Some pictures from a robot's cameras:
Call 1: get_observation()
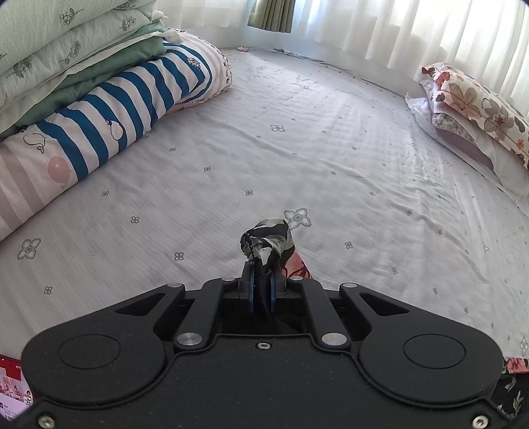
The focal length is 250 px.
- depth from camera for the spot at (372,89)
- Approx. 1060 mm
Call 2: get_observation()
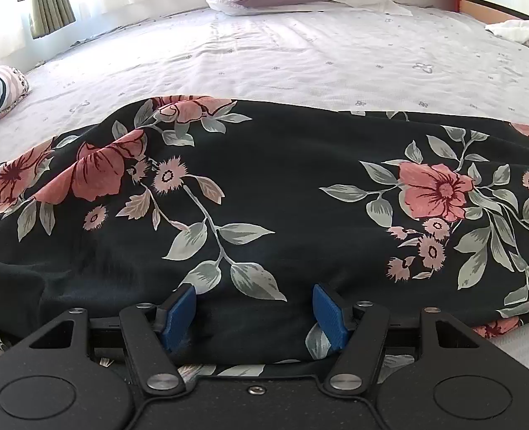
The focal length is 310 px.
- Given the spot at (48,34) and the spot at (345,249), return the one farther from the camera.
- The spot at (48,34)
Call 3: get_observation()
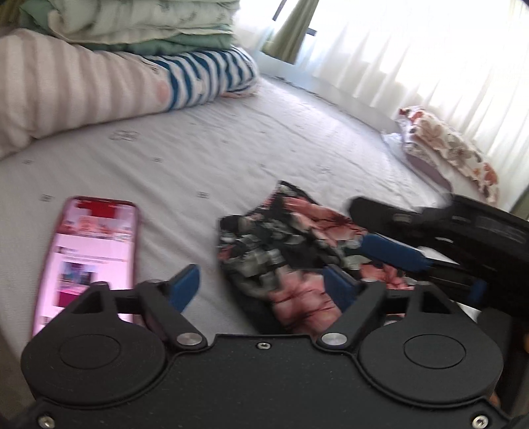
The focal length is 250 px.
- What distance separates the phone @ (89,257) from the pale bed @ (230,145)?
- Approx. 326 mm
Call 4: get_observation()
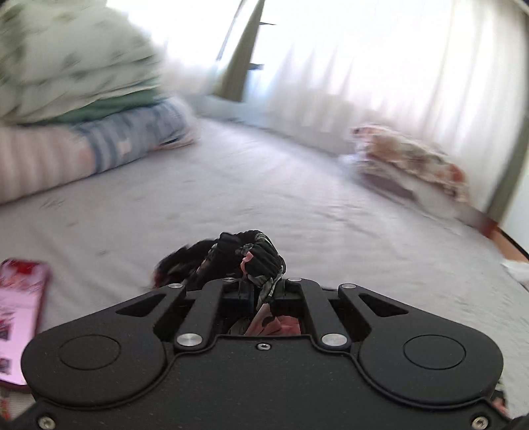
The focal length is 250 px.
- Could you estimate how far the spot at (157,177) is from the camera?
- Approx. 549 mm
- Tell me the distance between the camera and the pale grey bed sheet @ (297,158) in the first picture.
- Approx. 455 mm
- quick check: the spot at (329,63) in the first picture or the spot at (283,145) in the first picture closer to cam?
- The spot at (283,145) in the first picture
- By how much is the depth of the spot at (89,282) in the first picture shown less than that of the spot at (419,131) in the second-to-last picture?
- 785 mm
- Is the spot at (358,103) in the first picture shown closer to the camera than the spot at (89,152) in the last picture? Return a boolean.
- False
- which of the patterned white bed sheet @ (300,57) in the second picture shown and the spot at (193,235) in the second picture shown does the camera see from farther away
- The patterned white bed sheet @ (300,57) in the second picture shown
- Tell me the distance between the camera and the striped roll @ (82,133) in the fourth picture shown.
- Approx. 410 mm
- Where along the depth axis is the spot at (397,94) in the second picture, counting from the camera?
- Approx. 343 mm
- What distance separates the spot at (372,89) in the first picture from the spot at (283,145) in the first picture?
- Approx. 906 mm
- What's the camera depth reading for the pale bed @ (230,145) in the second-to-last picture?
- Approx. 438 mm
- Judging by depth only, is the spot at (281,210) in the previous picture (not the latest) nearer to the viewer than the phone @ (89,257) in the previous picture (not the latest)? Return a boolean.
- False
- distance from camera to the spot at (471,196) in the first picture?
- Approx. 544 mm
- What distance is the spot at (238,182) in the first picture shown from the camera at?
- Approx. 377 mm
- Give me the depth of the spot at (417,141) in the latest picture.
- Approx. 1229 mm
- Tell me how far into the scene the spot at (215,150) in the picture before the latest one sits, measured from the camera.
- Approx. 399 mm
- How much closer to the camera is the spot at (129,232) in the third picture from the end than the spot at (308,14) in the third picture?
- 1038 mm
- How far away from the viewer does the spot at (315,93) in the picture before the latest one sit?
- Approx. 1577 mm
